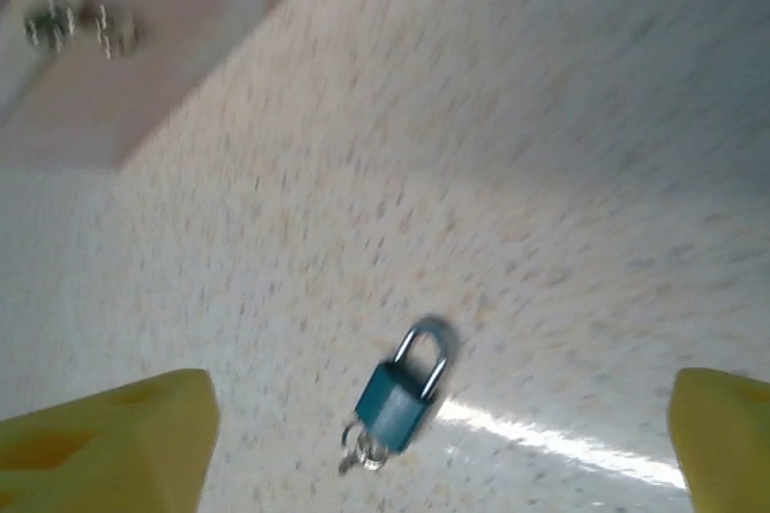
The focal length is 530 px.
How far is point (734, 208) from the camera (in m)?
0.14
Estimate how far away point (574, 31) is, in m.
0.17
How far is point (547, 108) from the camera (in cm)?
17.1
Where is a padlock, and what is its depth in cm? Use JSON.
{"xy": [395, 402], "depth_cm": 19.0}
